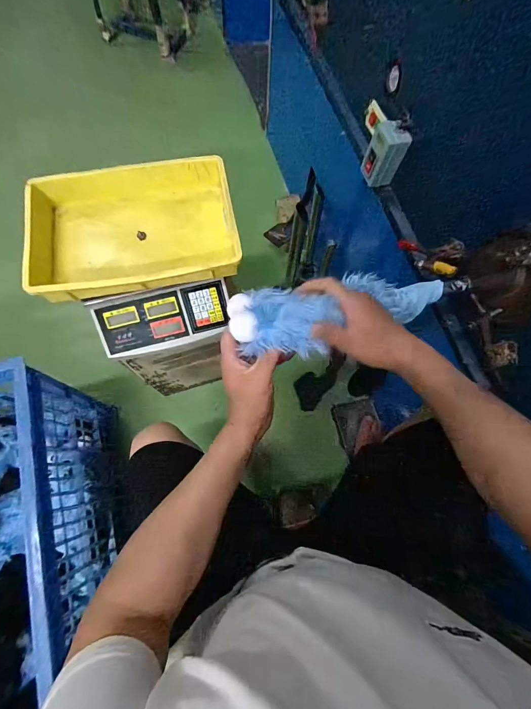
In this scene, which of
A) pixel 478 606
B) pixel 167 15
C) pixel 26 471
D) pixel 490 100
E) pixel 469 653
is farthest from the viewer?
pixel 167 15

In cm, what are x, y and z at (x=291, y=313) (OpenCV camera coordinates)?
(2.8, -4.4, 33.9)

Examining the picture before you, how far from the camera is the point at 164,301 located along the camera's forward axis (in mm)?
616

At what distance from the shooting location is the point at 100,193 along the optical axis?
26.17 inches

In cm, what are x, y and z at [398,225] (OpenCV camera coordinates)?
(28.7, -27.7, 68.3)

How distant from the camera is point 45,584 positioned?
511 millimetres

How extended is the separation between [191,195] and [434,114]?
0.467 m

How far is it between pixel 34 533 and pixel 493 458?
2.234ft

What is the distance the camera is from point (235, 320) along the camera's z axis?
363 mm

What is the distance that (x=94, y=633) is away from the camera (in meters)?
0.289

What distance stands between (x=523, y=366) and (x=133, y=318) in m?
0.671

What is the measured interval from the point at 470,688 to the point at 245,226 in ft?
5.154

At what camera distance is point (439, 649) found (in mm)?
220

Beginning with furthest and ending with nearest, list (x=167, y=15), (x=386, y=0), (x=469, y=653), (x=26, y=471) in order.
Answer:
(x=167, y=15) > (x=386, y=0) > (x=26, y=471) > (x=469, y=653)

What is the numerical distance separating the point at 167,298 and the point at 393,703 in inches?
23.65

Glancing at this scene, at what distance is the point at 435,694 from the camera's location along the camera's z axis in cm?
18.4

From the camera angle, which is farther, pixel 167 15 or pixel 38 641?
pixel 167 15

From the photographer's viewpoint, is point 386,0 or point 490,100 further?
point 386,0

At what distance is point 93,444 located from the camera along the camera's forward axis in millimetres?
839

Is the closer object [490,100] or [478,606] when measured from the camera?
[478,606]

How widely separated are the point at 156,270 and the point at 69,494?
512 mm

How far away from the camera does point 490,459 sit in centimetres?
30.5

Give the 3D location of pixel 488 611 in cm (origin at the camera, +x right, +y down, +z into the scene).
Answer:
(30.4, 35.0, 41.3)
